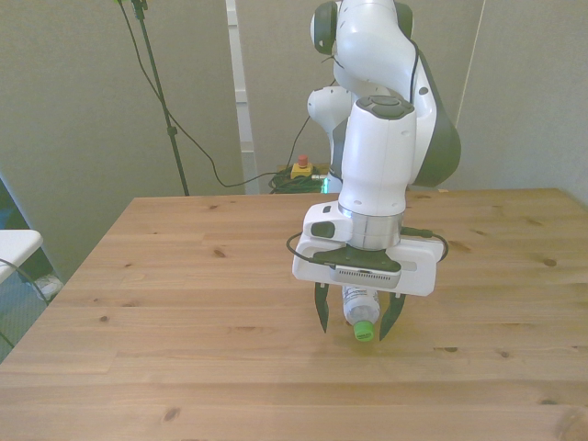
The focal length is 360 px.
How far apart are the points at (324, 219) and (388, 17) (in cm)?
37.3
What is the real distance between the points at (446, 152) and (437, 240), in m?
0.119
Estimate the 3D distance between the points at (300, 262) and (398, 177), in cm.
18.2
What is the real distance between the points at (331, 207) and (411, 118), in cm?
15.8
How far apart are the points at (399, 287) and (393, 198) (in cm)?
13.7
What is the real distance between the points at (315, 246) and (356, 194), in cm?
10.4
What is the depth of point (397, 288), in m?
0.503
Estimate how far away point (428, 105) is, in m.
0.535
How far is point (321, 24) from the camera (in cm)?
73.4
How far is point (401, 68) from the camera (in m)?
0.578
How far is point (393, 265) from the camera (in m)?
0.492
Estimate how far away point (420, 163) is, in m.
0.492
